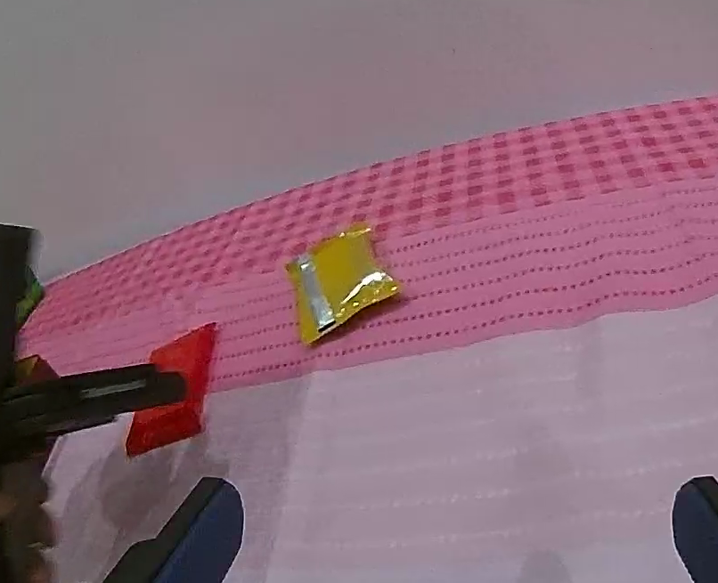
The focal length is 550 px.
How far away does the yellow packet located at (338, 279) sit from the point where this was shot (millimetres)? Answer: That's 375 mm.
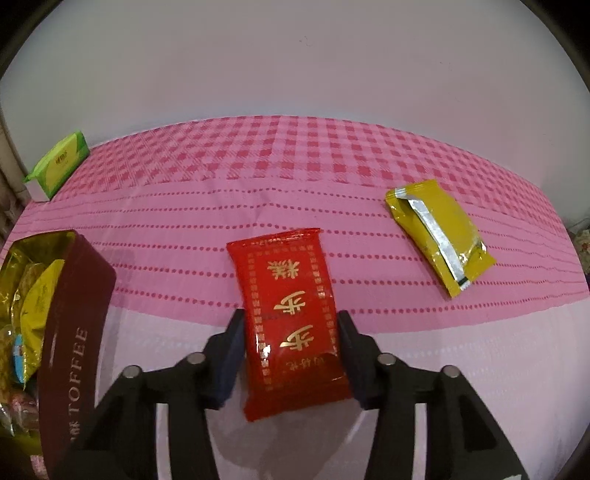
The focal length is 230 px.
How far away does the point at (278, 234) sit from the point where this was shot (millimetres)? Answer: That's 145 mm.
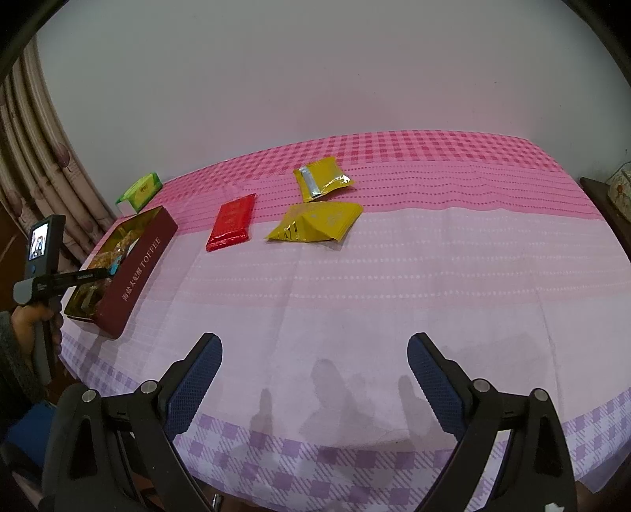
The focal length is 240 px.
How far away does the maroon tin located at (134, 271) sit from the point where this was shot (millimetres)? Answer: That's 285 mm.
